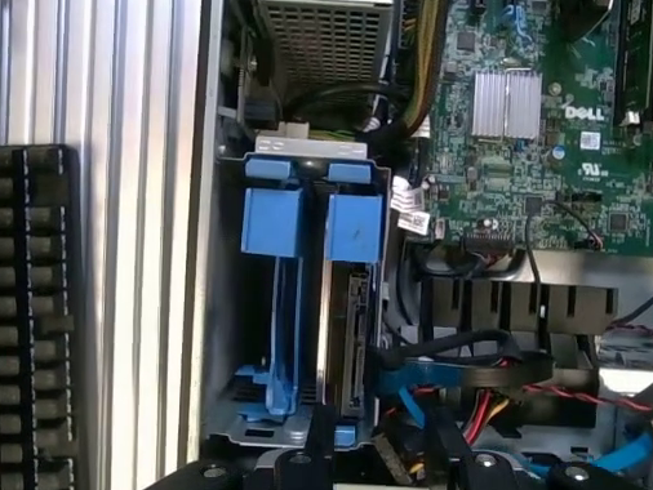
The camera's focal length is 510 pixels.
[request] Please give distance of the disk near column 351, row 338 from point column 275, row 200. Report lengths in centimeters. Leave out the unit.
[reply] 6.4
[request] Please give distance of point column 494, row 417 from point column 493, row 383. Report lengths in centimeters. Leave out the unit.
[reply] 6.0
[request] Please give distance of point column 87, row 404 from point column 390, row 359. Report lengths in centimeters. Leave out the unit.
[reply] 25.8
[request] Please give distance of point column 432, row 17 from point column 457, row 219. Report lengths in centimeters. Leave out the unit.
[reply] 13.2
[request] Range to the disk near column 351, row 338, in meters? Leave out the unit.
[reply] 0.208
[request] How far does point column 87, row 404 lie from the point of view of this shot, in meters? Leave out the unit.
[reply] 0.364
